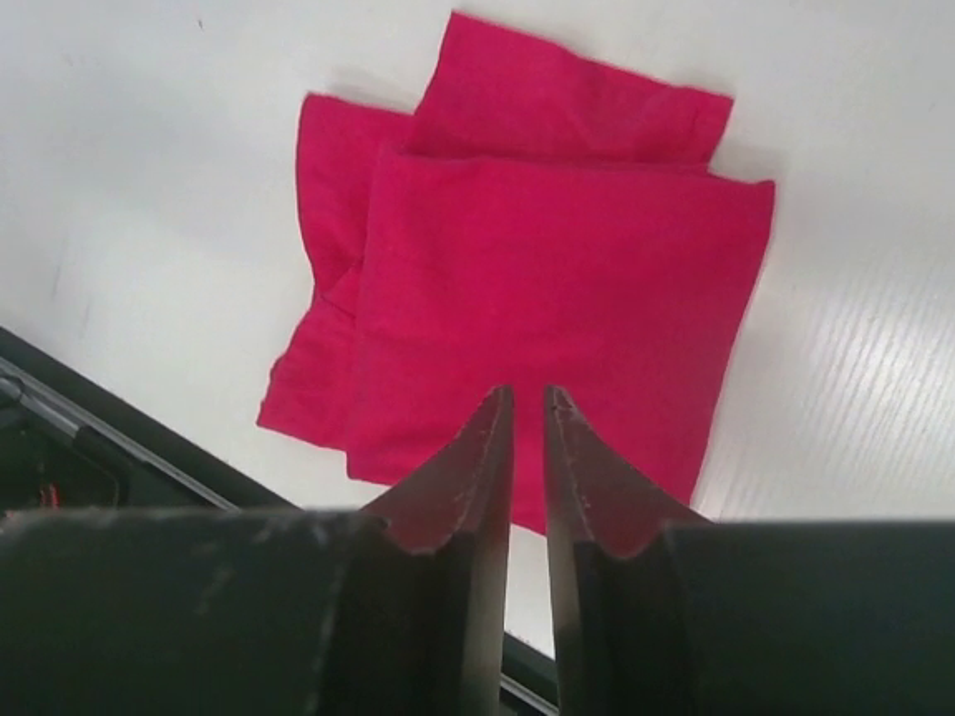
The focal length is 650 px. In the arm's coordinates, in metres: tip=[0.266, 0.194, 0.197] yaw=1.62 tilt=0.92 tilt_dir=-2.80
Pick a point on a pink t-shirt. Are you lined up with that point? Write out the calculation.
Pink t-shirt: at (547, 287)
Going straight down, the gripper lands at: (654, 360)
Offset right in the image ≈ -0.052 m
Offset up in the image ≈ 0.035 m
Image right, in the arm's axes = (cos(yaw), sin(yaw)) = (cos(1.62), sin(1.62)) = (-0.049, 0.999)
Image up, in the arm's axes = (-sin(yaw), cos(yaw)) = (-0.999, -0.049)
Move = offset right · image right + offset up · image up = -0.052 · (-0.049, 0.999) + 0.035 · (-0.999, -0.049) = (-0.032, -0.054) m
Target = tip + move = (0.266, 0.194) + (-0.032, -0.054) = (0.234, 0.140) m
Distance to move = √((-0.032)² + (-0.054)²) = 0.063 m
Lined up (within 0.02 m)? 0.063 ≥ 0.02, so no
